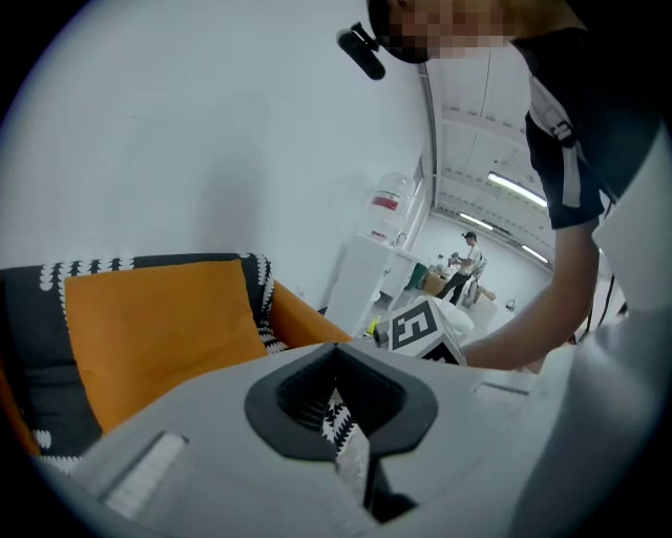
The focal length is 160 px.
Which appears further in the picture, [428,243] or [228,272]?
[428,243]

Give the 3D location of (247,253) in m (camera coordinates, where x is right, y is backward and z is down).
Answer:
(-0.325, -0.561, -0.043)

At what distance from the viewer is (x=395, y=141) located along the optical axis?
110.4 cm

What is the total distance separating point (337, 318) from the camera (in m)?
1.14

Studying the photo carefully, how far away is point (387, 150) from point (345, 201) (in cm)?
65.2

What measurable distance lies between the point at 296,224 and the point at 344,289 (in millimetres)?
570

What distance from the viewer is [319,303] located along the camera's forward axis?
1.19 meters

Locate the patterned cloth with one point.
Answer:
(338, 420)

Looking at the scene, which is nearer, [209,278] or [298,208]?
[209,278]

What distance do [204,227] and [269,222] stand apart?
0.813 ft

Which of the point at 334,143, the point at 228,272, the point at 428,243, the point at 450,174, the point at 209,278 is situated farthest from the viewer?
the point at 428,243

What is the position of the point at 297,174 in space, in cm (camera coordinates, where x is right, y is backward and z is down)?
(-14.7, -60.9, -38.3)

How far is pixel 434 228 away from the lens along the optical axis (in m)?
4.55

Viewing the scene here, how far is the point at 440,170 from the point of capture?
8.934 ft

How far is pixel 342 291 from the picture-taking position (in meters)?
1.09

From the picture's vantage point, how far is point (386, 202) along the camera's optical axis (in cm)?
89.9

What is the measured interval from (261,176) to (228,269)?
0.34m

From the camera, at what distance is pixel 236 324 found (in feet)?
1.23
